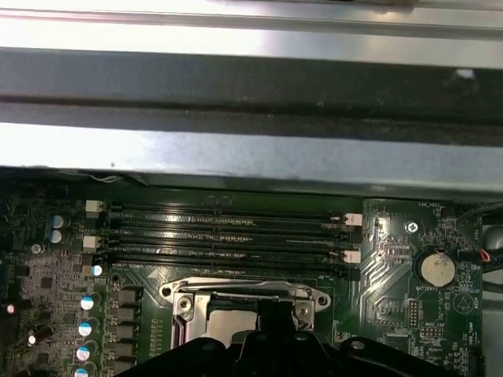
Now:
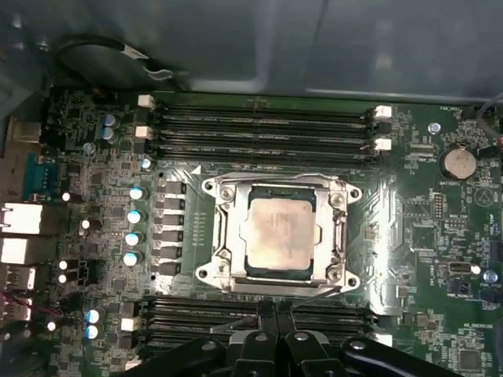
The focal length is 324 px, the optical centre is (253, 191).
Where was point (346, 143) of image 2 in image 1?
[314, 245]
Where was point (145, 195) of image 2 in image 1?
[98, 302]
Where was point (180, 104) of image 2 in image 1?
[134, 202]
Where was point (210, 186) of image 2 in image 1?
[168, 292]
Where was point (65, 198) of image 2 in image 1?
[10, 309]
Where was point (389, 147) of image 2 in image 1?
[359, 260]
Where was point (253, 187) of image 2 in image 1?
[213, 296]
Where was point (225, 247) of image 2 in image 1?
hidden
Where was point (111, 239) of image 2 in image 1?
[63, 348]
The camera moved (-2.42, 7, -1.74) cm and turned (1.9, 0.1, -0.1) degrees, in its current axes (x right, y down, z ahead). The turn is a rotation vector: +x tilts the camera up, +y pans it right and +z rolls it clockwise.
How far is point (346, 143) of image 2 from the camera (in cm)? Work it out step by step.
Match in image 1: (314, 245)
Lens distortion: small
With the camera's turn undone = (314, 245) rotated by (-1.9, -0.1, 0.1) degrees = (314, 256)
Disparity in y = 256 - 143 = 113 px
Pixels from centre = 256 - 191 = 65 px
Depth = (focal length · move down - pixels from centre · move ahead) / disparity = (324 · 7 - 65 · (-1.74)) / 113 = (2268 - (-113.1)) / 113 = 2381.1 / 113 = 21.1 cm
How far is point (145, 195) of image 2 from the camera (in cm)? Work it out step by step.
Match in image 1: (98, 302)
Lens distortion: small
With the camera's turn undone = (98, 302) rotated by (-1.9, -0.1, 0.1) degrees = (95, 314)
Disparity in y = 314 - 195 = 119 px
Pixels from centre = 314 - 191 = 123 px
Depth = (focal length · move down - pixels from centre · move ahead) / disparity = (324 · 7 - 123 · (-1.74)) / 119 = (2268 - (-214.02)) / 119 = 2482.02 / 119 = 20.9 cm
